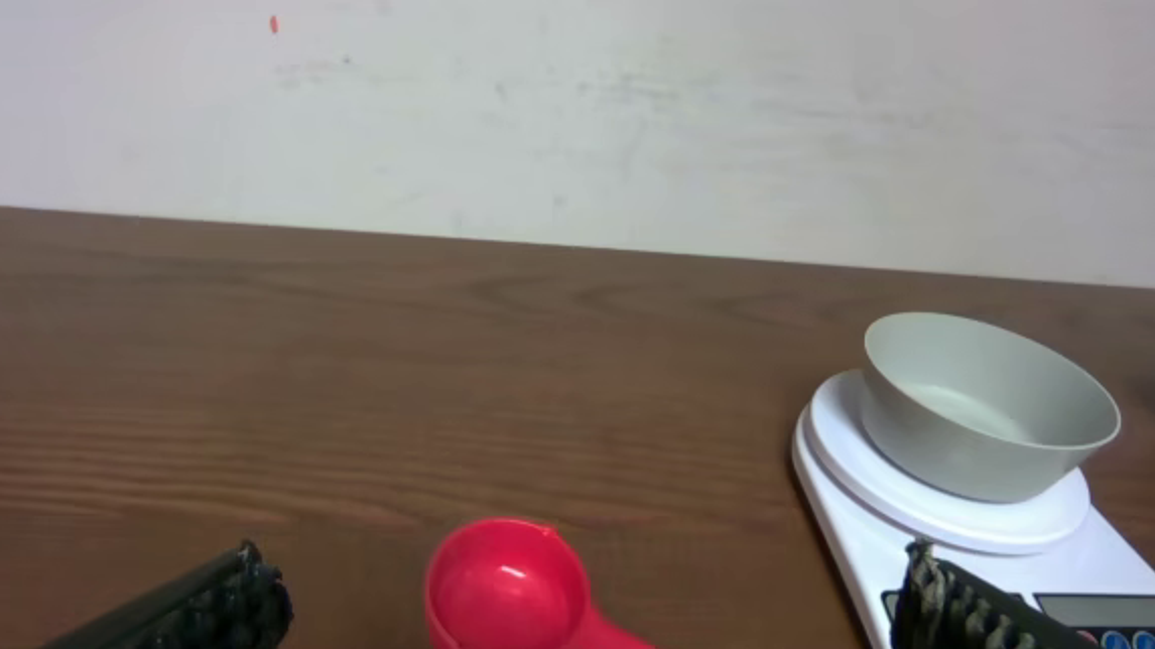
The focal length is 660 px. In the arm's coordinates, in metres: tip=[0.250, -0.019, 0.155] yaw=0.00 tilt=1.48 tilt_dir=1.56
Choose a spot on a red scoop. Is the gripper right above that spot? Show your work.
Red scoop: pixel (512, 615)
Going straight down, the gripper lands: below the picture
Offset right in the picture ~ -0.019 m
Offset up in the picture ~ 0.113 m
Picture right, in the arm's axes = (cos(yaw), sin(yaw)) = (cos(0.00), sin(0.00)) = (1.000, 0.000)
Picture up, in the arm's axes = (-sin(yaw), cos(yaw)) = (0.000, 1.000)
Move = offset right * picture right + offset up * picture up = -0.019 * (1.000, 0.000) + 0.113 * (0.000, 1.000) = (-0.019, 0.113) m
New position = tip + move = (0.250, -0.019) + (-0.019, 0.113) = (0.231, 0.094) m
Length of the move = sqrt((-0.019)**2 + 0.113**2) = 0.115 m
Lined up (within 0.02 m)? 0.115 >= 0.02, so no
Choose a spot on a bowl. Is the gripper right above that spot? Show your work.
Bowl: pixel (950, 371)
Going straight down, the gripper lands: below the picture
Offset right in the picture ~ 0.217 m
Offset up in the picture ~ 0.258 m
Picture right, in the arm's axes = (cos(yaw), sin(yaw)) = (cos(0.00), sin(0.00)) = (1.000, 0.000)
Picture up, in the arm's axes = (-sin(yaw), cos(yaw)) = (0.000, 1.000)
Move = offset right * picture right + offset up * picture up = 0.217 * (1.000, 0.000) + 0.258 * (0.000, 1.000) = (0.217, 0.258) m
New position = tip + move = (0.250, -0.019) + (0.217, 0.258) = (0.467, 0.239) m
Length of the move = sqrt(0.217**2 + 0.258**2) = 0.337 m
Lined up (within 0.02 m)? 0.337 >= 0.02, so no
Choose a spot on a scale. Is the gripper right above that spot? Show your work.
Scale: pixel (1041, 545)
Going straight down, the gripper lands: below the picture
Offset right in the picture ~ 0.222 m
Offset up in the picture ~ 0.151 m
Picture right, in the arm's axes = (cos(yaw), sin(yaw)) = (cos(0.00), sin(0.00)) = (1.000, 0.000)
Picture up, in the arm's axes = (-sin(yaw), cos(yaw)) = (0.000, 1.000)
Move = offset right * picture right + offset up * picture up = 0.222 * (1.000, 0.000) + 0.151 * (0.000, 1.000) = (0.222, 0.151) m
New position = tip + move = (0.250, -0.019) + (0.222, 0.151) = (0.472, 0.132) m
Length of the move = sqrt(0.222**2 + 0.151**2) = 0.268 m
Lined up (within 0.02 m)? 0.268 >= 0.02, so no
